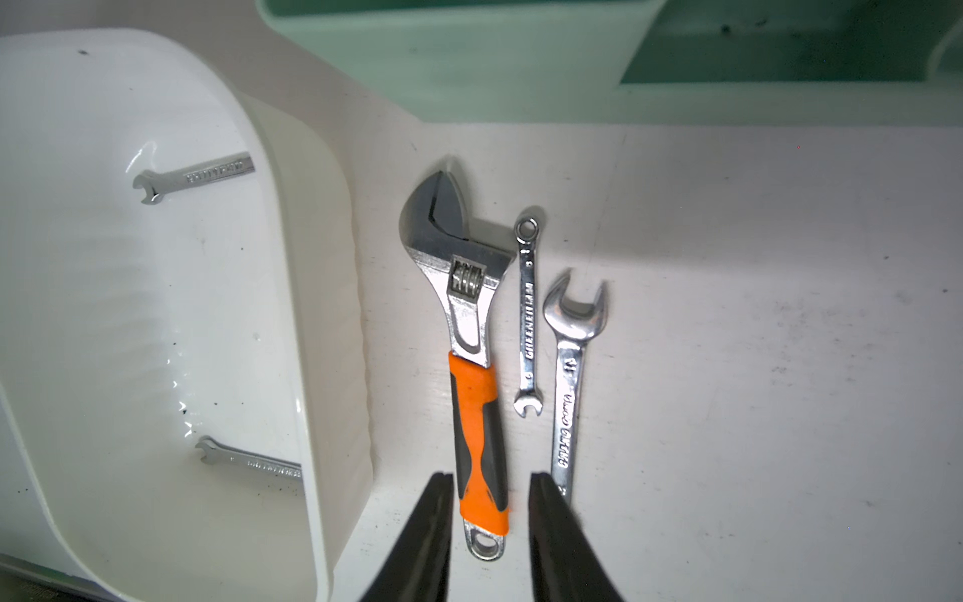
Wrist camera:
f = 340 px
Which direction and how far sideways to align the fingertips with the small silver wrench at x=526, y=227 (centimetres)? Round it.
2 centimetres right
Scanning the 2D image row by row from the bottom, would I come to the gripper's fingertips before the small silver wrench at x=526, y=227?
yes
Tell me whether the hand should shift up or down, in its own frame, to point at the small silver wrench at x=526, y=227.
up
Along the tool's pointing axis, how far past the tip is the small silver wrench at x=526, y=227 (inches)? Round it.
4 inches
